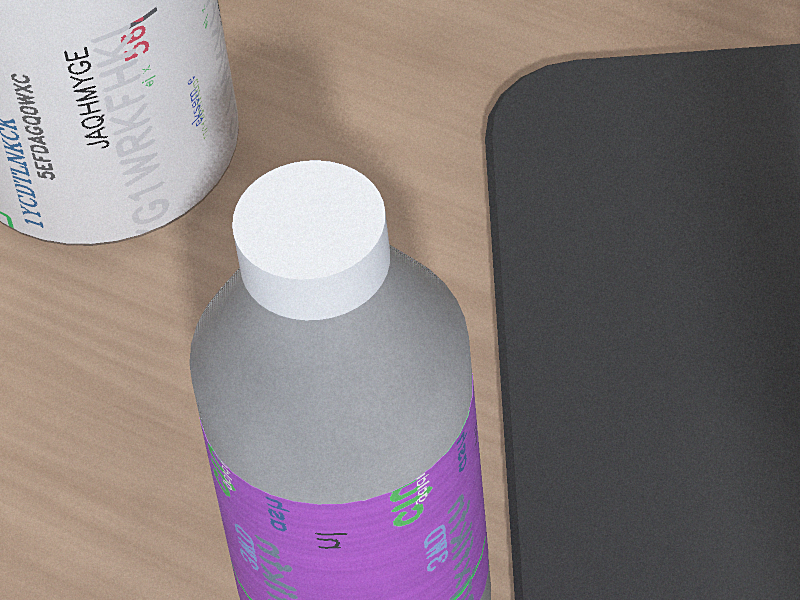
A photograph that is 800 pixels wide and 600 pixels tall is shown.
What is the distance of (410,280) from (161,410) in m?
0.146

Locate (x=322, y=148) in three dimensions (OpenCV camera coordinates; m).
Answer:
(-0.021, -0.040, 0.752)

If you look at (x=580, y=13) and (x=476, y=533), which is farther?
(x=580, y=13)

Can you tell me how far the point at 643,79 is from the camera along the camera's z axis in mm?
745

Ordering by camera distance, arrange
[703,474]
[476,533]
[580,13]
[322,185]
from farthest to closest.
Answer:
1. [580,13]
2. [703,474]
3. [476,533]
4. [322,185]

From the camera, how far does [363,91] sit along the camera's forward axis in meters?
0.763

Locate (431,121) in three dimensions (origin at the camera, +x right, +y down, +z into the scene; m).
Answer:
(0.008, -0.047, 0.755)

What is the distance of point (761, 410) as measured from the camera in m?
0.678

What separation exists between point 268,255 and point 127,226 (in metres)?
0.184

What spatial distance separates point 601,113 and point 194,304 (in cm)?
11.7

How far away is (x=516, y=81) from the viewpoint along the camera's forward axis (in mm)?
750

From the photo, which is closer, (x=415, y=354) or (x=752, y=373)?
(x=415, y=354)

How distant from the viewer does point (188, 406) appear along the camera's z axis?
703mm

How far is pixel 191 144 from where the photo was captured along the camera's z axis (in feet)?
2.363

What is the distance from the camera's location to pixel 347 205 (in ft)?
1.823

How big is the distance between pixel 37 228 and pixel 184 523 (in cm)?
9.6

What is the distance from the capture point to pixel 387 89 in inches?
30.03
